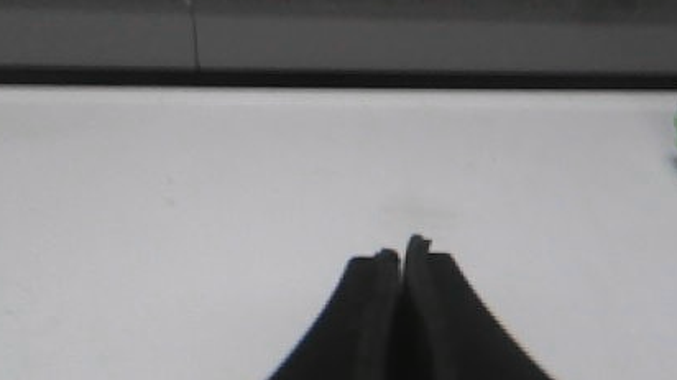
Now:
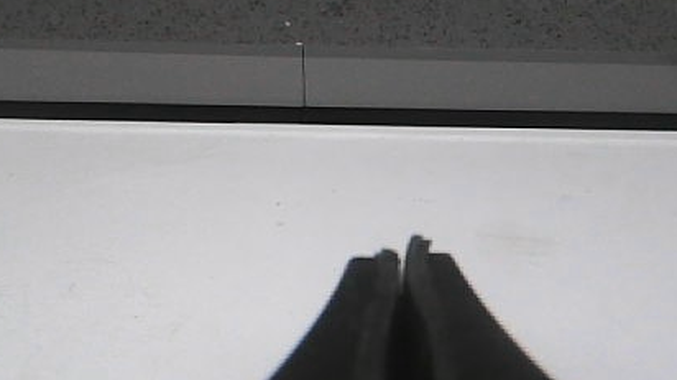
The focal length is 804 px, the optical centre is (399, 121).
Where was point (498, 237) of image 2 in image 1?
[401, 206]
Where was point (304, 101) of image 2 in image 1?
[193, 62]
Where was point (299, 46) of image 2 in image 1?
[187, 3]
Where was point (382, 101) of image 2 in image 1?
[279, 59]
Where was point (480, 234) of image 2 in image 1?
[383, 203]
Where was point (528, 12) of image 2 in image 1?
out of view
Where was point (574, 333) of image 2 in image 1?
hidden
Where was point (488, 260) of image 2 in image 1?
[391, 231]
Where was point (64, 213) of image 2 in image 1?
out of view
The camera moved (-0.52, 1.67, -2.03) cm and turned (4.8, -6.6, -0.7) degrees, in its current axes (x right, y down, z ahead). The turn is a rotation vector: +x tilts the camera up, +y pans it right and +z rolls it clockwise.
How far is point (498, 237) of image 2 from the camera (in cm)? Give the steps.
In image 1: (401, 206)
Lens distortion: small
Corrected for the turn = (401, 206) rotated by (-4.8, 6.6, 0.7) degrees = (493, 276)
Disparity in y = 276 - 237 = 39 px
Pixels from centre = 276 - 121 = 155 px
Depth = (focal length * move down - pixels from centre * move ahead) / disparity = (804 * 1.67 - 155 * (-2.03)) / 39 = (1342.68 - (-314.65)) / 39 = 1657.33 / 39 = 42.5 cm
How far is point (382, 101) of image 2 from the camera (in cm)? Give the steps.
In image 1: (279, 59)
Lens distortion: small
Corrected for the turn = (279, 59) rotated by (-4.8, 6.6, 0.7) degrees = (373, 126)
Disparity in y = 126 - 101 = 25 px
Pixels from centre = 126 - 121 = 5 px
Depth = (focal length * move down - pixels from centre * move ahead) / disparity = (804 * 1.67 - 5 * (-2.03)) / 25 = (1342.68 - (-10.15)) / 25 = 1352.83 / 25 = 54.1 cm
